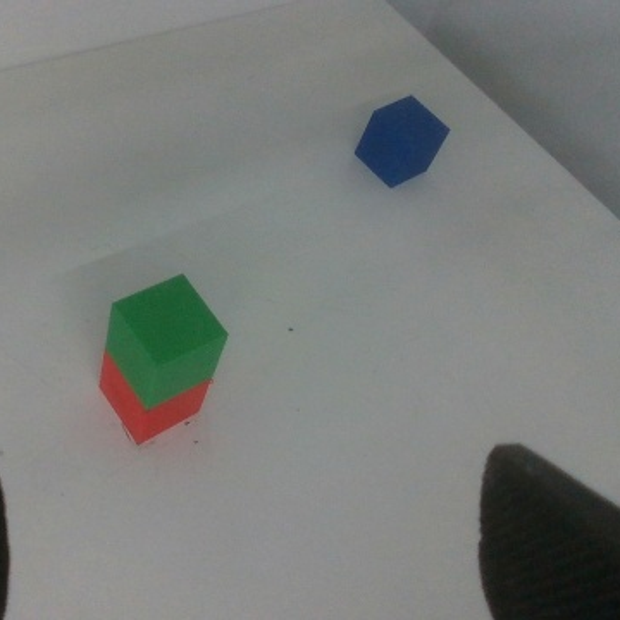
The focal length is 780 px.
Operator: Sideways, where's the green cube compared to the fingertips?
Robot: 3.2 cm to the left
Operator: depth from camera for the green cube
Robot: about 44.2 cm
